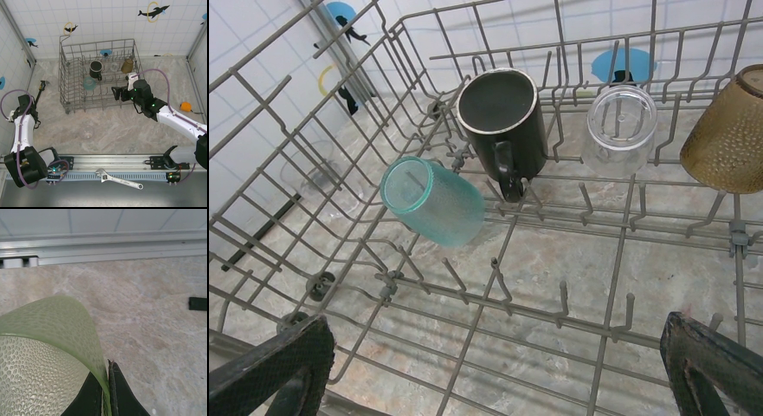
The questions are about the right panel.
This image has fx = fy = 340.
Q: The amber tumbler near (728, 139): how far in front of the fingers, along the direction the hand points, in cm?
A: 18.3 cm along the approach axis.
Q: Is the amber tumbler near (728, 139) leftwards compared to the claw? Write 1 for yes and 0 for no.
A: 0
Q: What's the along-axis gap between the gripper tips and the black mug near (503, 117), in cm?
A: Still 24.7 cm.
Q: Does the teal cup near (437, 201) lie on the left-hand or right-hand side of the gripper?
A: Pretty sure it's left.
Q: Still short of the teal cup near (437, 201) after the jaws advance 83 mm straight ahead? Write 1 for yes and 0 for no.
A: 1
